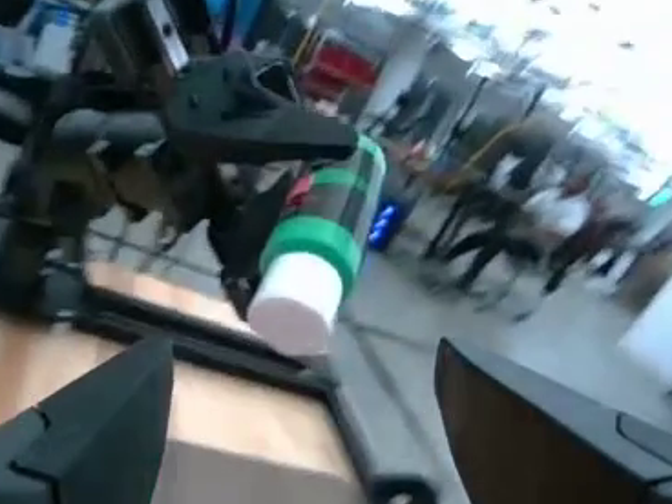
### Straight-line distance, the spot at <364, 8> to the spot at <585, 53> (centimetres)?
~179.6 cm

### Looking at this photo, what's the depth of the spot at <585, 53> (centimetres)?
~501.3 cm

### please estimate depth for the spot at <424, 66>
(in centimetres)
~538.6 cm

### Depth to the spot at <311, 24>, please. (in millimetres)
~5195 mm

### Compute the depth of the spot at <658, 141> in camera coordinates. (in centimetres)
~516.7 cm

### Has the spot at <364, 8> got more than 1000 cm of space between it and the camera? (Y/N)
N

